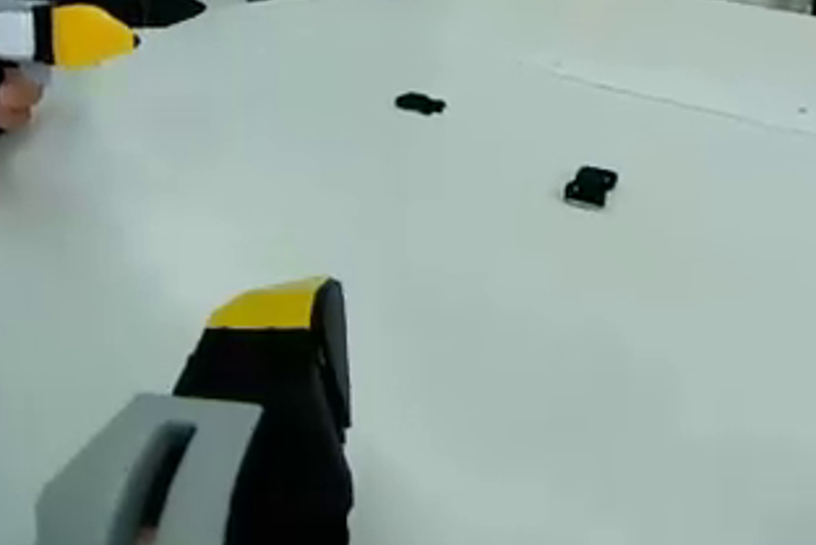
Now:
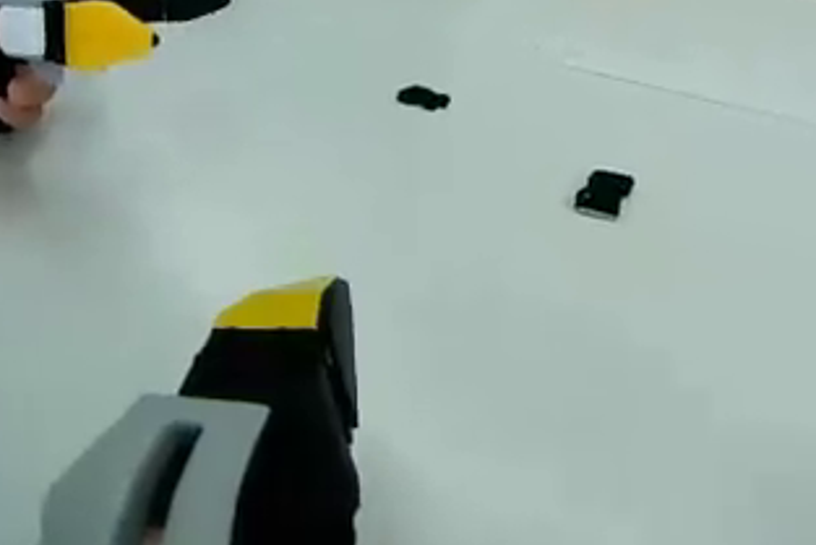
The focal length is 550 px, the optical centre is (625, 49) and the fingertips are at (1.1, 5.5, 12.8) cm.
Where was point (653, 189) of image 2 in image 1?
[640, 189]
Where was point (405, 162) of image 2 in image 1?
[393, 169]
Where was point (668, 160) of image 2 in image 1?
[654, 162]
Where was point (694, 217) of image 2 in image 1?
[684, 220]
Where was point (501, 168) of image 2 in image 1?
[495, 168]
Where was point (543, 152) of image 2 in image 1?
[531, 156]
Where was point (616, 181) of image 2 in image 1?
[601, 175]
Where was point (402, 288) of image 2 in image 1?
[392, 292]
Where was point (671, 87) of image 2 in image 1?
[657, 97]
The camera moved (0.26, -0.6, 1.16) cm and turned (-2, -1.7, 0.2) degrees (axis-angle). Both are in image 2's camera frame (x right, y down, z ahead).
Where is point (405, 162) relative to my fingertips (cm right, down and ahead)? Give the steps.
Match in image 1: (393, 169)
Lens distortion: too large to triangulate
Depth by eye ≈ 25.0 cm
Right of the camera ≈ -10.8 cm
Down from the camera ≈ 5.6 cm
From the fingertips = (right, down, depth) - fingertips = (-10.8, 5.6, 25.0) - (1.1, 5.5, 12.8) = (-11.9, 0.1, 12.2) cm
Between the fingers? no
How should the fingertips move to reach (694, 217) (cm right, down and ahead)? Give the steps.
Match in image 1: (684, 220)
Lens distortion: too large to triangulate
Depth by eye ≈ 23.1 cm
Right of the camera ≈ 3.0 cm
Down from the camera ≈ 7.4 cm
From the fingertips = (right, down, depth) - fingertips = (3.0, 7.4, 23.1) - (1.1, 5.5, 12.8) = (1.9, 1.9, 10.3) cm
Between the fingers? no
